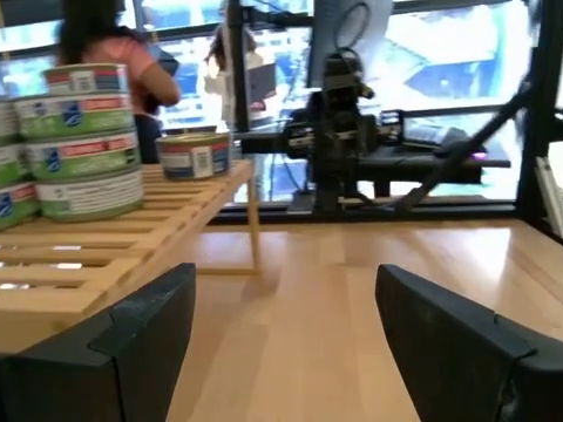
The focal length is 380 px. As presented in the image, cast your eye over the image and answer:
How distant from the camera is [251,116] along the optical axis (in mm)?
1301

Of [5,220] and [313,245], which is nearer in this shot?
[5,220]

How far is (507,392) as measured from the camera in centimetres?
6.0

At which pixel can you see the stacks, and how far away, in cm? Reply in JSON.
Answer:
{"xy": [86, 140], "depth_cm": 26.9}

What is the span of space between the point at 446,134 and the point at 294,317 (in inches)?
40.76

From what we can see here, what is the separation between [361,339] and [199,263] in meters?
0.288

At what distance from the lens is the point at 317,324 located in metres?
0.415

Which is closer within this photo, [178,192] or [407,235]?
[178,192]

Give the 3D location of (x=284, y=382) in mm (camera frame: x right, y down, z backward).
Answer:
(2, 152, -334)

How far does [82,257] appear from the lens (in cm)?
21.6

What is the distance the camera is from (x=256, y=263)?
0.550 meters

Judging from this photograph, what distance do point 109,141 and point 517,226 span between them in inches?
25.17

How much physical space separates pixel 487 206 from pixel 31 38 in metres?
3.518

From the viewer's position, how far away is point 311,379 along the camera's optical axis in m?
0.338

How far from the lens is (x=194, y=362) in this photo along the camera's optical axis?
80 mm

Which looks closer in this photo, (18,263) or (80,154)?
(18,263)

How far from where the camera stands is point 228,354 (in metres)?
0.375

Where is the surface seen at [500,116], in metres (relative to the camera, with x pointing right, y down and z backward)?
(0.406, -0.176, -0.739)

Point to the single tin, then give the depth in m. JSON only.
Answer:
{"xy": [194, 155], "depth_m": 0.401}
